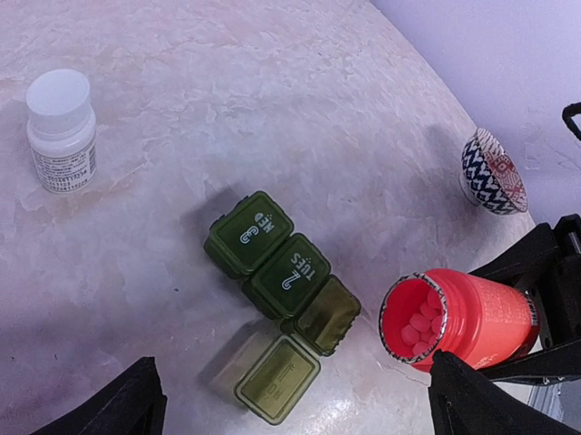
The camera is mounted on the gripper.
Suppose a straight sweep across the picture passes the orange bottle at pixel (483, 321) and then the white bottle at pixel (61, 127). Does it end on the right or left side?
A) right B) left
B
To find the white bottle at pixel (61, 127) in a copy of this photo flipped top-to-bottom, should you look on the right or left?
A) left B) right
A
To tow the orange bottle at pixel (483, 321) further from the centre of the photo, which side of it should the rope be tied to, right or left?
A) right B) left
A
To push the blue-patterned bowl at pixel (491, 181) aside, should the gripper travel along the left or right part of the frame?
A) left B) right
B
